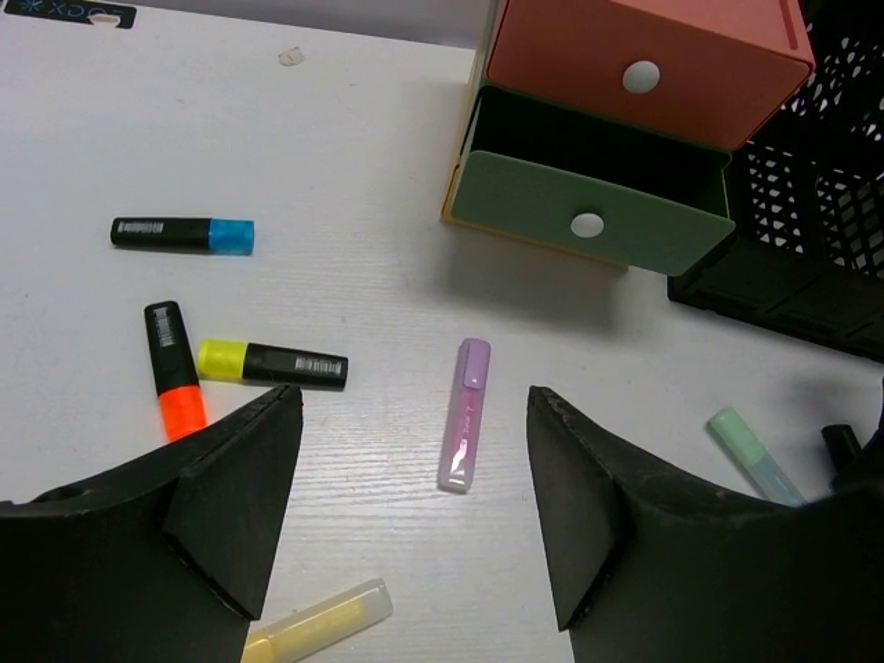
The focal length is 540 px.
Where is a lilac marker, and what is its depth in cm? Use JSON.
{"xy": [474, 355], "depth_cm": 42.0}
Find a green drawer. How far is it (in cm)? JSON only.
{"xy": [554, 176], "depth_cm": 34.1}
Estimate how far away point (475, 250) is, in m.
0.484
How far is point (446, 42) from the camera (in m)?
0.614
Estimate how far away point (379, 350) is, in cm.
42.3
